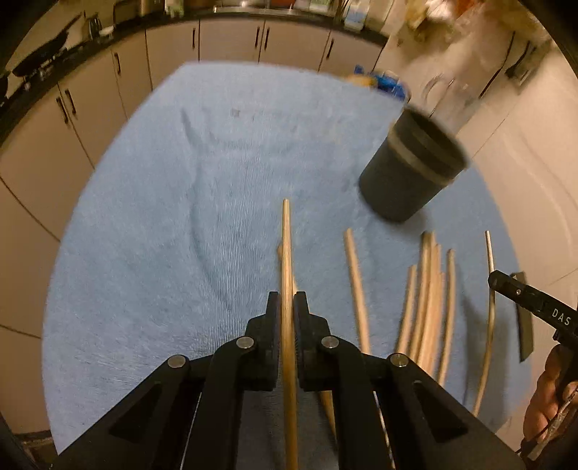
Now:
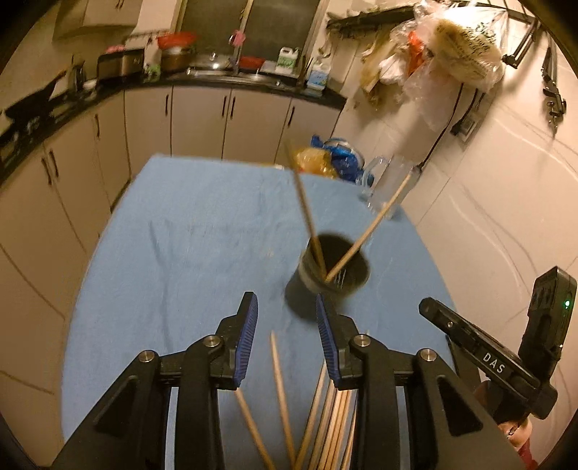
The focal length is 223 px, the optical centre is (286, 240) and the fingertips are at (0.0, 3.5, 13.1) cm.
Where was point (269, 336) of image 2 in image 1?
[344, 235]
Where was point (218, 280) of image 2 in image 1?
[271, 161]
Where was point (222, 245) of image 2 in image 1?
[276, 129]
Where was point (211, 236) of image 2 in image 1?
[261, 120]
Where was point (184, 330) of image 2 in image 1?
[223, 217]
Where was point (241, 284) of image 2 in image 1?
[303, 167]
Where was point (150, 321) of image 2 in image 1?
[173, 211]
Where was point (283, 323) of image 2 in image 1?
[361, 220]
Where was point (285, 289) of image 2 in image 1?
[359, 183]
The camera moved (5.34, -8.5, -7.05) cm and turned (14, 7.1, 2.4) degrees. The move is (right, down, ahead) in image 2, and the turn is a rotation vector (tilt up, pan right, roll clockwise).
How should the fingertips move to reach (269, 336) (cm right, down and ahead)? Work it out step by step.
Same point in image 1: (344, 235)
Lens distortion: too large to triangulate
Estimated depth ≈ 27.8 cm
Right of the camera ≈ -2.3 cm
Down from the camera ≈ 12.9 cm
Offset = (right, down, depth) - fingertips = (-2.3, 12.9, 27.8) - (0.0, 3.5, 13.1) = (-2.3, 9.4, 14.7) cm
If I closed now, would that point be between the fingertips? no
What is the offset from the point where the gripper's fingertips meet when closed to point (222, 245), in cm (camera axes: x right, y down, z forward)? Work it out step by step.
Same point in image 1: (276, 129)
Lens distortion: too large to triangulate
Estimated depth ≈ 35.8 cm
Right of the camera ≈ -10.6 cm
Down from the camera ≈ 0.9 cm
Offset = (right, down, depth) - fingertips = (-10.6, 0.9, 35.8) - (0.0, 3.5, 13.1) = (-10.6, -2.6, 22.7) cm
If I closed now, would that point be between the fingertips? no
